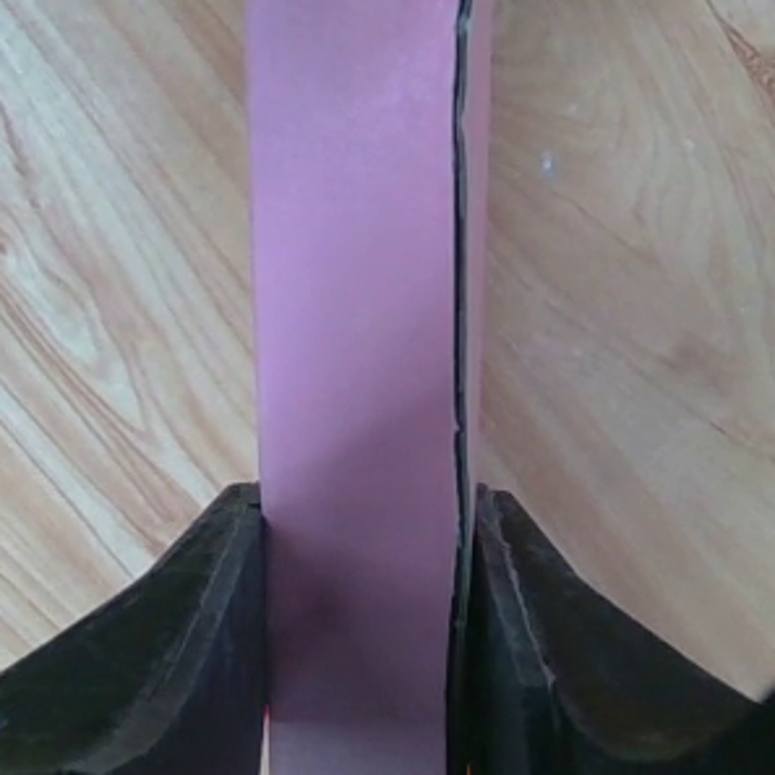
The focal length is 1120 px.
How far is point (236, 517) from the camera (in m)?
0.130
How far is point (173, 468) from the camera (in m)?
0.213
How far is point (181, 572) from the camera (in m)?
0.111
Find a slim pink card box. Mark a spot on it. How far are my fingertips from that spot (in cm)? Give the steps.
Where the fingertips would meet: at (317, 521), depth ≈ 14.9 cm
Slim pink card box: at (369, 24), depth ≈ 11.1 cm
Forward = object depth - fingertip depth = 11.1 - 14.9 = -3.8 cm
Right of the fingertips ≈ 0.7 cm
Down from the fingertips ≈ -5.4 cm
Straight-line distance = √(forward² + right² + down²) = √((-3.8)² + 0.7² + (-5.4)²) = 6.6 cm
